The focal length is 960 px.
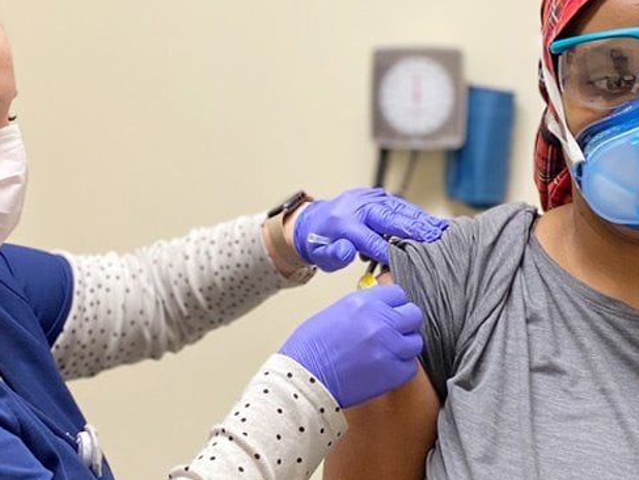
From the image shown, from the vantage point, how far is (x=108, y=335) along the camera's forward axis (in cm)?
158

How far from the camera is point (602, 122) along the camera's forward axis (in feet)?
3.64

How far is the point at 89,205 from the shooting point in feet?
7.32

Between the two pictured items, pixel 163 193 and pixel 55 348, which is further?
pixel 163 193

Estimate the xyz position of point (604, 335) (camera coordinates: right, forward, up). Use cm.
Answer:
(33, 113, -11)

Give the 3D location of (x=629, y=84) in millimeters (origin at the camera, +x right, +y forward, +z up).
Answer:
(351, 1094, 176)

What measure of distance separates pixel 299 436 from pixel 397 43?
98 centimetres

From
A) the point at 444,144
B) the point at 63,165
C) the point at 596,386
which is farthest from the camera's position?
the point at 63,165

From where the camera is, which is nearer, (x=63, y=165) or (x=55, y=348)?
(x=55, y=348)

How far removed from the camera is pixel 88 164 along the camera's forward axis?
2.22m

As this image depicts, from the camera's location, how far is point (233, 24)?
6.60 feet

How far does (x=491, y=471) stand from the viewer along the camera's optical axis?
1.08 meters

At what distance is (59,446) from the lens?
1223 millimetres

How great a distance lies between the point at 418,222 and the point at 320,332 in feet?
0.88

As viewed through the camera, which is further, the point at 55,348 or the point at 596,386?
the point at 55,348

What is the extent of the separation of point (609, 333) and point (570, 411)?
106 millimetres

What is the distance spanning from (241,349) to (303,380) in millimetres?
974

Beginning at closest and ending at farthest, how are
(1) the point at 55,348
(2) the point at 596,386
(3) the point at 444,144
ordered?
(2) the point at 596,386 → (1) the point at 55,348 → (3) the point at 444,144

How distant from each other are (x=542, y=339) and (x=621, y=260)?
0.14 meters

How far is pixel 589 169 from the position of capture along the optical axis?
1.10 metres

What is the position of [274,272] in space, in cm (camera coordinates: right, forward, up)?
(-8, 165, -5)

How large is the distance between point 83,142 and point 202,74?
13.9 inches

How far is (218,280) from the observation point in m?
1.64
